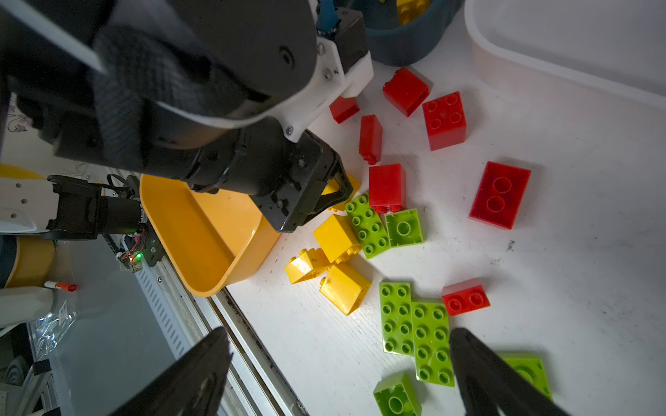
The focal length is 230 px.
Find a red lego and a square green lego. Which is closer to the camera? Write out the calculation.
Red lego: at (505, 179), depth ≈ 20.2 cm
Square green lego: at (403, 224), depth ≈ 23.5 cm
Compare the depths: 20.2 < 23.5
Closer to the camera: red lego
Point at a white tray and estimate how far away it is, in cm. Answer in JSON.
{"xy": [544, 44], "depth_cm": 21.2}
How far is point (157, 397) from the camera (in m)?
0.062
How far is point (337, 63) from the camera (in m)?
0.153
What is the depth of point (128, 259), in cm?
47.8
